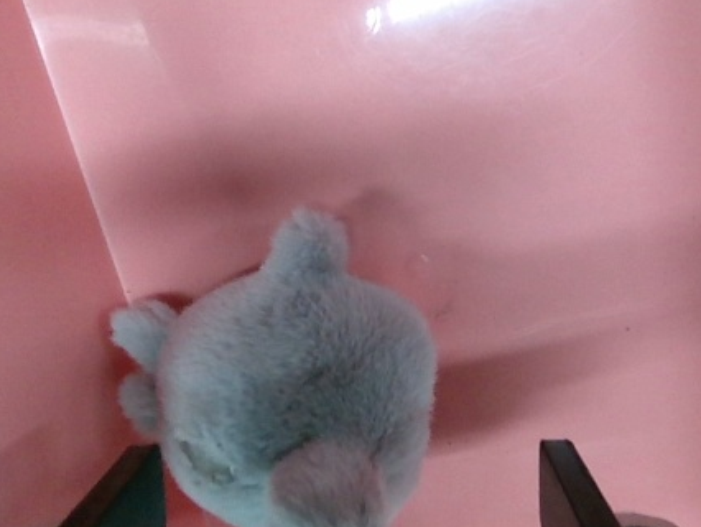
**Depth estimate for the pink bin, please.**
Approx. 8.1 inches.

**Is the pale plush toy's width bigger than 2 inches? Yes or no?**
Yes.

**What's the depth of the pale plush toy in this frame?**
Approx. 6.8 inches.

